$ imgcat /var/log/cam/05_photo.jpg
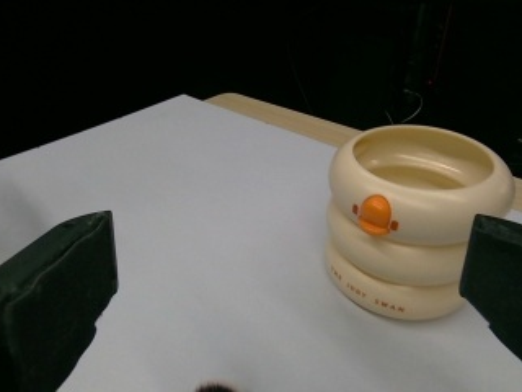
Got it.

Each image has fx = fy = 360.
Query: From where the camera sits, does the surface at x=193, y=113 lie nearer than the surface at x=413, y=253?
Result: no
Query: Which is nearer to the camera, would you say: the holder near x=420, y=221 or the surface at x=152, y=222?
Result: the holder near x=420, y=221
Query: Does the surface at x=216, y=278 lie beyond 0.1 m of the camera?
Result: yes
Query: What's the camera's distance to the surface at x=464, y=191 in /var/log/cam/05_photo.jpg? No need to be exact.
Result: roughly 0.18 m
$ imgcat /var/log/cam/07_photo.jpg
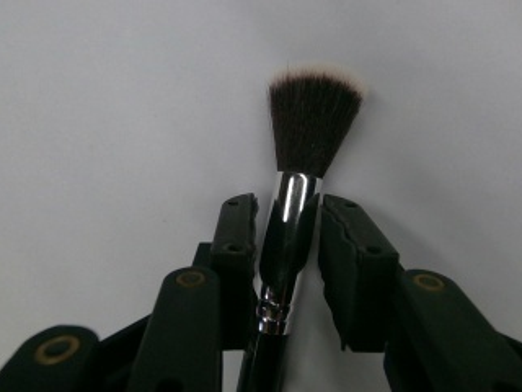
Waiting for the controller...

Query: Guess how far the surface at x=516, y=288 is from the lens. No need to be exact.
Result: roughly 0.11 m
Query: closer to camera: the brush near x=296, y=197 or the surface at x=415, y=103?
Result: the brush near x=296, y=197
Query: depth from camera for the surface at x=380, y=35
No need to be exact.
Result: roughly 0.11 m
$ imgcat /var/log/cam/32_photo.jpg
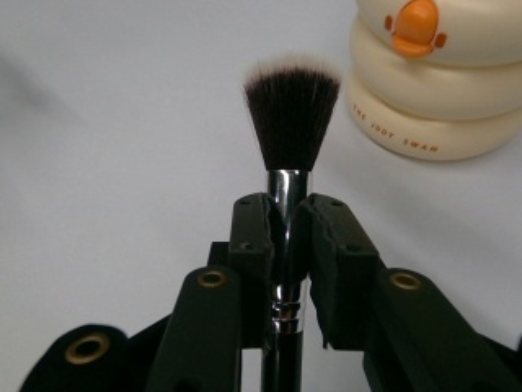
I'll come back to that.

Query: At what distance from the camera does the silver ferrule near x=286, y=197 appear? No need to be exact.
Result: roughly 0.08 m
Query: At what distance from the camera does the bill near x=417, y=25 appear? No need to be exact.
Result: roughly 0.14 m
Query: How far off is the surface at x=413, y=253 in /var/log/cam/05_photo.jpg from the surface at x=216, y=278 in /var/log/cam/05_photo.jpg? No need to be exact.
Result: roughly 0.14 m
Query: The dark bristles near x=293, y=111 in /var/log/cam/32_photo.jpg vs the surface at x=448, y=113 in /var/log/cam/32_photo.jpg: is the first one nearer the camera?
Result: yes
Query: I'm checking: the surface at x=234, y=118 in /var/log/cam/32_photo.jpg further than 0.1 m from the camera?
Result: yes
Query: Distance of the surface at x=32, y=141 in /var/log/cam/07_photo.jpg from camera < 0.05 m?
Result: no
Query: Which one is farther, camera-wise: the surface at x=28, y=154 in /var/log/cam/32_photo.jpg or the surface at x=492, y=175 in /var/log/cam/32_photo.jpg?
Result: the surface at x=28, y=154 in /var/log/cam/32_photo.jpg
